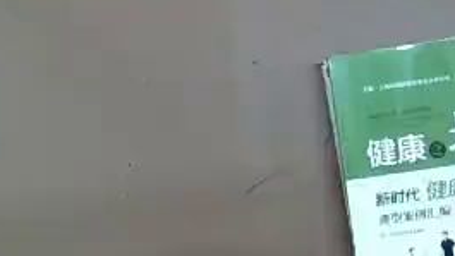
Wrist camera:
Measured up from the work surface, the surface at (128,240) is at 0.000 m.
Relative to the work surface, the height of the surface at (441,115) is 0.041 m.
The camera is 0.640 m above the work surface.
